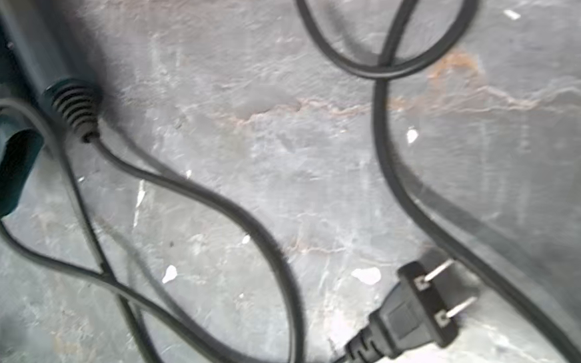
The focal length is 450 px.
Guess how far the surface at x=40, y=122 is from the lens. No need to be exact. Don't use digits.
Twenty-seven centimetres
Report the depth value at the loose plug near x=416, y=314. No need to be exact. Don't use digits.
Fifteen centimetres
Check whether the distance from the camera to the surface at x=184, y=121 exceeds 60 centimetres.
No
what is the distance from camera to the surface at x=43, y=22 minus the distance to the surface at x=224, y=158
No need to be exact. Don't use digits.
Six centimetres
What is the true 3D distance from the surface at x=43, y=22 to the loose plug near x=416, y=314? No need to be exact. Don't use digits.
Twenty-seven centimetres
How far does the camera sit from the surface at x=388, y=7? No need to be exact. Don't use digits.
Seventeen centimetres
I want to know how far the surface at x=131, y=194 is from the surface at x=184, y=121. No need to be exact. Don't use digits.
Six centimetres
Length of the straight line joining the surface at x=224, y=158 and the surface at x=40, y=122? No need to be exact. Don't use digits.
Twelve centimetres
